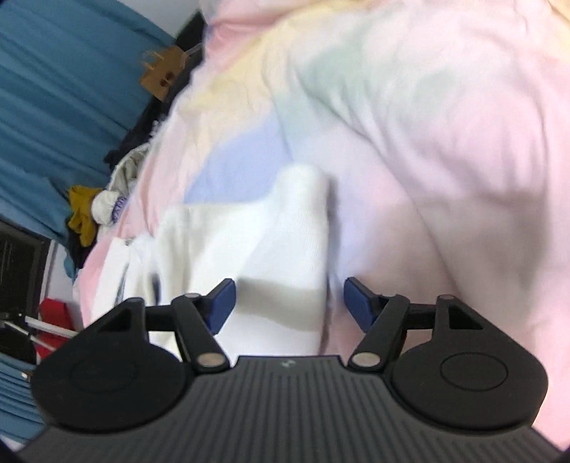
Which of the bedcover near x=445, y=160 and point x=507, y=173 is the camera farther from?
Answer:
the bedcover near x=445, y=160
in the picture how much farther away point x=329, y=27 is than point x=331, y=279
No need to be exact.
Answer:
about 8 centimetres
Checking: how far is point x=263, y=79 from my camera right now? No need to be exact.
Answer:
about 31 centimetres
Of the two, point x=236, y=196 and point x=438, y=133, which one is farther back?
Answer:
point x=236, y=196
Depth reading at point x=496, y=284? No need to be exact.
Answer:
about 11 centimetres
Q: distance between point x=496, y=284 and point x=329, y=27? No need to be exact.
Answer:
about 31 centimetres
